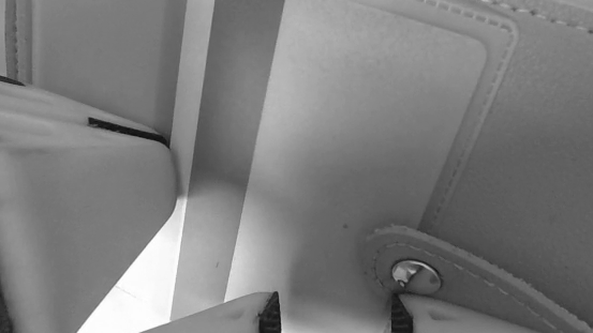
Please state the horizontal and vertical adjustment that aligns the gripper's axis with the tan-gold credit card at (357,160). 0.4 cm to the right and 3.5 cm up, roughly.
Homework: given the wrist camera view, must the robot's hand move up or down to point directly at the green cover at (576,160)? Camera frame says up.
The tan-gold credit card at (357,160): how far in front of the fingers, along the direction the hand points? Estimated 0.6 cm.
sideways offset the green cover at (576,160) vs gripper From here, 3.9 cm to the right.
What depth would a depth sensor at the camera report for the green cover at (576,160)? I'd say 6.9 cm.
